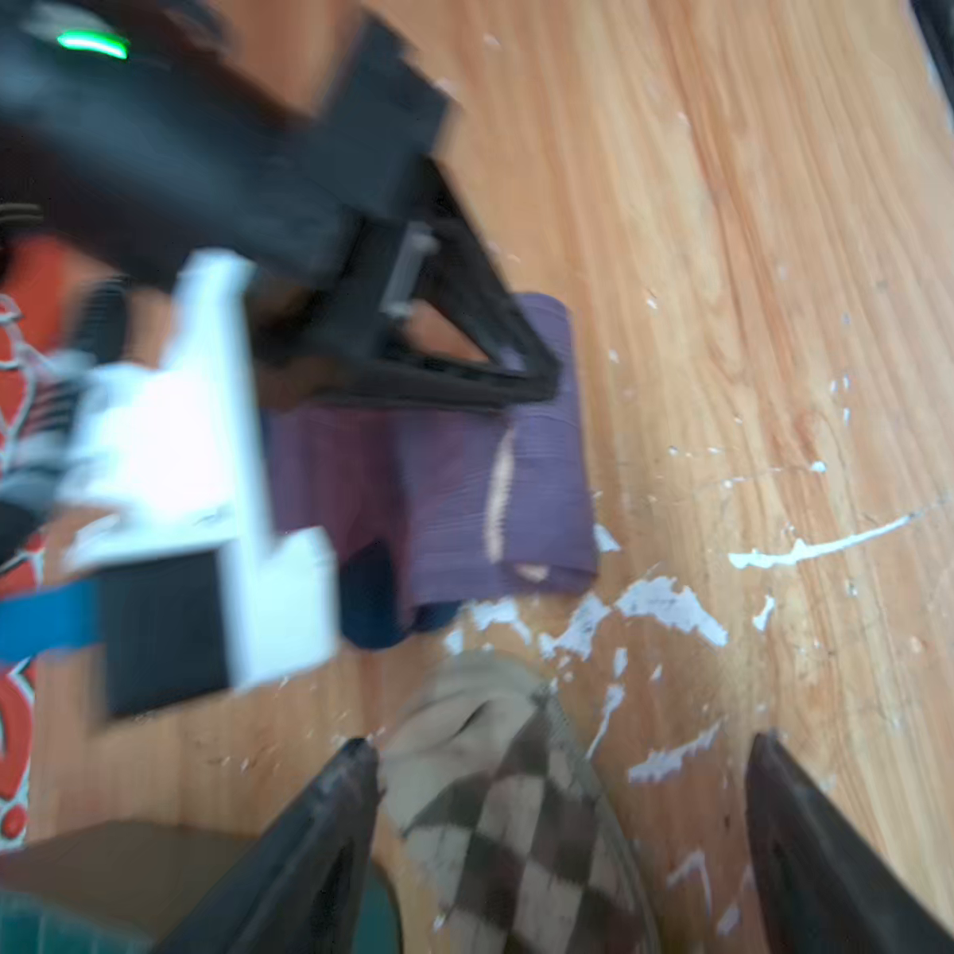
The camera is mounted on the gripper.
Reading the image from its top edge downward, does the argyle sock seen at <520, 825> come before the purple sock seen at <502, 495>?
no

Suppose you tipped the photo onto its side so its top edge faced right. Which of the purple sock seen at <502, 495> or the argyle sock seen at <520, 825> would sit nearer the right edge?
the purple sock

